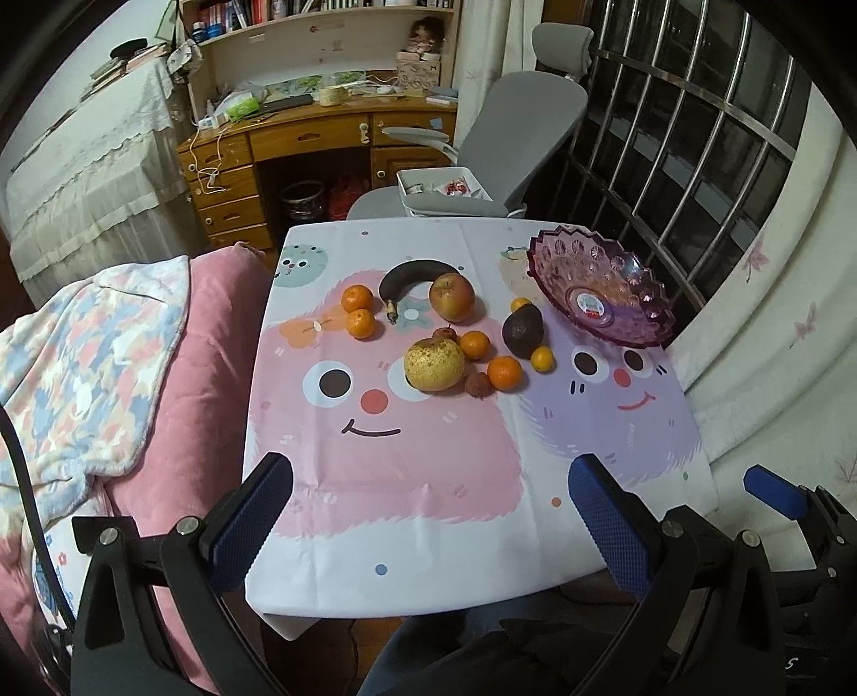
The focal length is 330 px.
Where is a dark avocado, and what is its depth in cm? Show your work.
Location: (525, 327)
Endpoints: (508, 317), (541, 343)
Apparent size = √((541 − 508)² + (343 − 317)²) = 42 px
Physical size ≈ 5.7 cm
Depth = focal length × physical size ÷ apparent size = 330 × 5.7 ÷ 42 = 44.8 cm
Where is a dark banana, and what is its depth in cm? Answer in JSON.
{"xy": [406, 274], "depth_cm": 49.2}
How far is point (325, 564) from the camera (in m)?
0.293
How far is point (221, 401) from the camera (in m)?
0.571
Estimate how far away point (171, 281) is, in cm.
64.9
